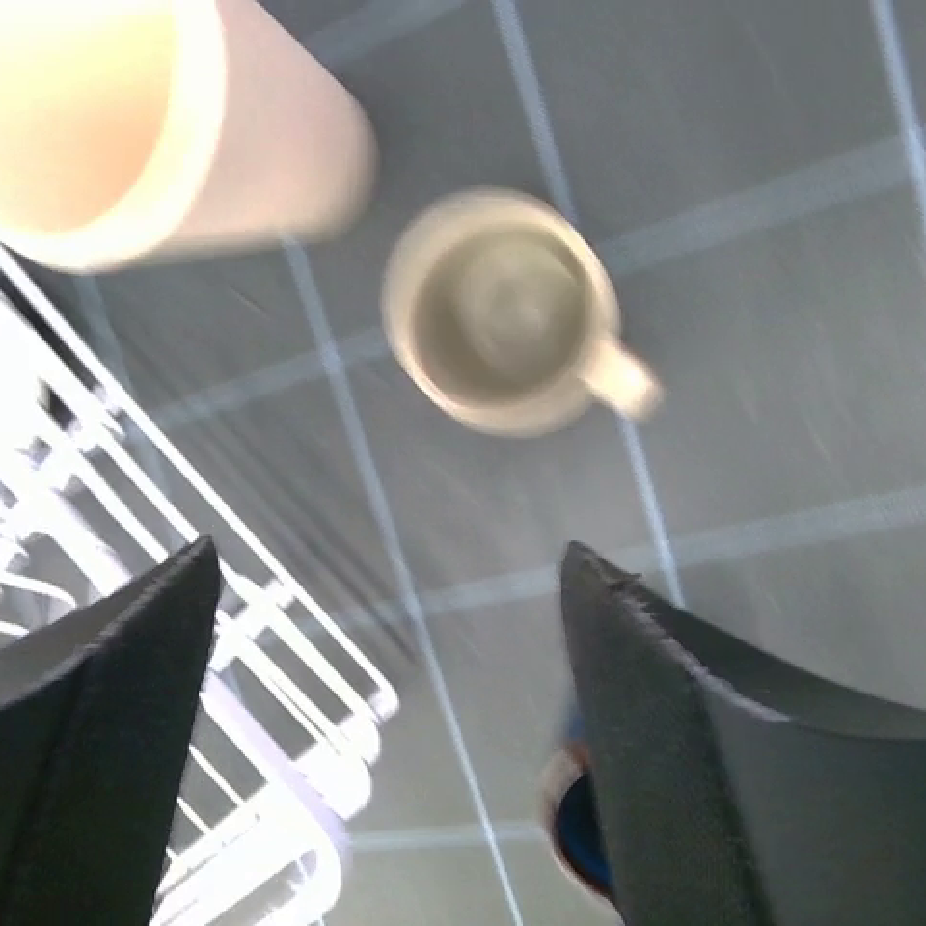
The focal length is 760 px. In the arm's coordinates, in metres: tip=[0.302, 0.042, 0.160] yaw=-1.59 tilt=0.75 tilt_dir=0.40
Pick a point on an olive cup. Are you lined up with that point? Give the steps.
Olive cup: pixel (506, 309)
Spot straight below the gripper: (535, 436)
Error right in the picture ≈ -0.011 m
Error up in the picture ≈ 0.047 m
Picture right, in the arm's axes = (cos(yaw), sin(yaw)) = (cos(-1.59), sin(-1.59)) = (-0.019, -1.000)
Picture up, in the arm's axes = (-sin(yaw), cos(yaw)) = (1.000, -0.019)
Move = error right * picture right + error up * picture up = -0.011 * (-0.019, -1.000) + 0.047 * (1.000, -0.019) = (0.047, 0.010) m
New position = tip + move = (0.302, 0.042) + (0.047, 0.010) = (0.349, 0.052) m
Length of the move = sqrt(0.047^2 + 0.010^2) = 0.048 m
Lined up (within 0.02 m)? 0.048 >= 0.02, so no
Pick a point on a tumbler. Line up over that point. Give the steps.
Tumbler: pixel (130, 116)
Spot straight below the gripper: (535, 436)
Error right in the picture ≈ -0.113 m
Error up in the picture ≈ 0.105 m
Picture right, in the arm's axes = (cos(yaw), sin(yaw)) = (cos(-1.59), sin(-1.59)) = (-0.019, -1.000)
Picture up, in the arm's axes = (-sin(yaw), cos(yaw)) = (1.000, -0.019)
Move = error right * picture right + error up * picture up = -0.113 * (-0.019, -1.000) + 0.105 * (1.000, -0.019) = (0.107, 0.111) m
New position = tip + move = (0.302, 0.042) + (0.107, 0.111) = (0.409, 0.153) m
Length of the move = sqrt(0.107^2 + 0.111^2) = 0.154 m
Lined up to begin with (within 0.02 m)? 0.154 >= 0.02, so no
